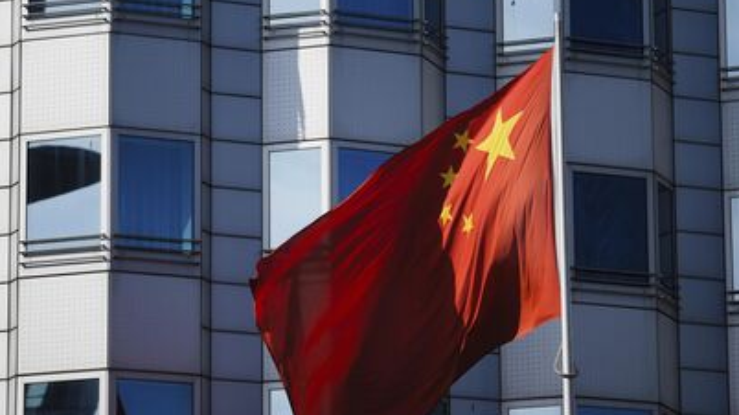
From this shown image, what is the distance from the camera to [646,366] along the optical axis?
52018mm

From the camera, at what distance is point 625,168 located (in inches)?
2077

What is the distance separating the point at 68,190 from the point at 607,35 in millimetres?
10195

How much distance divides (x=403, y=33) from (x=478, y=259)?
12622mm

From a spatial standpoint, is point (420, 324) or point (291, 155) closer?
point (420, 324)

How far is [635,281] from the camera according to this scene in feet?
172

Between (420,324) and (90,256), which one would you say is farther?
(90,256)

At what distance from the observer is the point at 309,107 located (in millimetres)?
51327

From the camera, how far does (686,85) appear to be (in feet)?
178

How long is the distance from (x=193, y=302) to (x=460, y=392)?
4.94m

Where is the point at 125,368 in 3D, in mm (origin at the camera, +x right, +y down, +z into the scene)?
(-3995, 2639, 49225)

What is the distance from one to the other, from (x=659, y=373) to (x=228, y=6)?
980 centimetres

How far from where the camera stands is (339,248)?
4128cm

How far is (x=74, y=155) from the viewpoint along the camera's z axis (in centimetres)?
5035

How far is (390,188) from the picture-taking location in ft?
136

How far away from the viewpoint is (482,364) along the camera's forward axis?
51.6 metres

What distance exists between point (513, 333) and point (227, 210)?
12315 millimetres

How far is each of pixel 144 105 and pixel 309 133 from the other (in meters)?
2.89

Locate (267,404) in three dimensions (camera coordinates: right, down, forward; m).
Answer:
(-1.71, 3.31, 50.37)

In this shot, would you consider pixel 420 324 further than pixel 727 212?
No

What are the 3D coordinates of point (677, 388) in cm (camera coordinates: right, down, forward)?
(540, 317, 5278)
